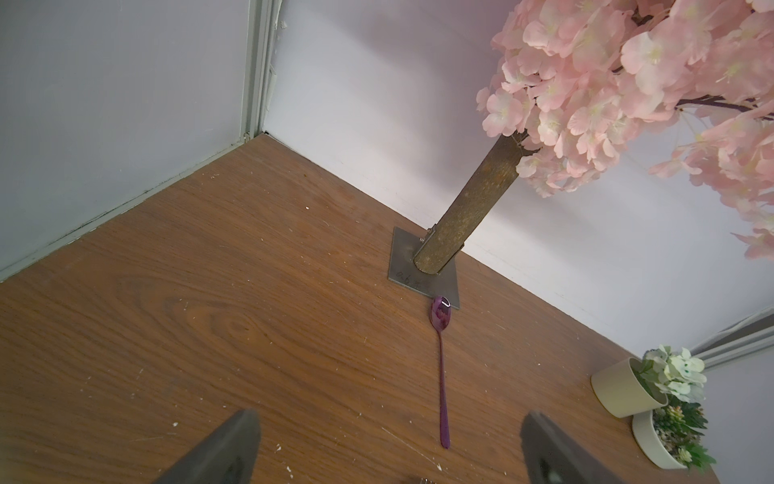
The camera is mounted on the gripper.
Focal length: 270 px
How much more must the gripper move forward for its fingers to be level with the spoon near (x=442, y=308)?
Around 32.3 centimeters

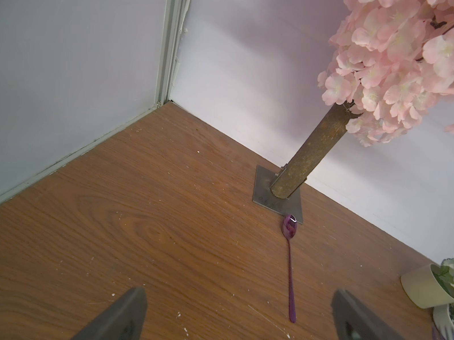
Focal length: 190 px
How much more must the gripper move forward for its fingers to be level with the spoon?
Around 30.7 centimeters

